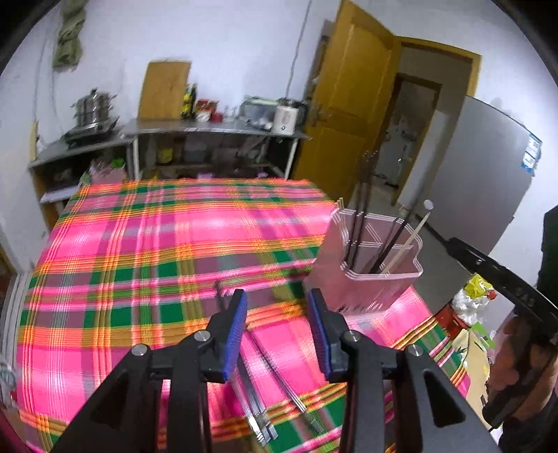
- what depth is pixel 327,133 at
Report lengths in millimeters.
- Roughly 1480 millimeters from the viewpoint.
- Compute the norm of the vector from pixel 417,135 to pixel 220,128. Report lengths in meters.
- Roughly 3.398 meters in a straight line.
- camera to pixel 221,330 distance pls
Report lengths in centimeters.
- Roughly 8.3 centimeters from the viewpoint.
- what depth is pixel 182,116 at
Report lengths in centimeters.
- 120.8 centimeters, roughly.
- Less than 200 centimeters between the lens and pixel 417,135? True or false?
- False
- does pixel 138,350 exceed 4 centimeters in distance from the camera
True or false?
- True
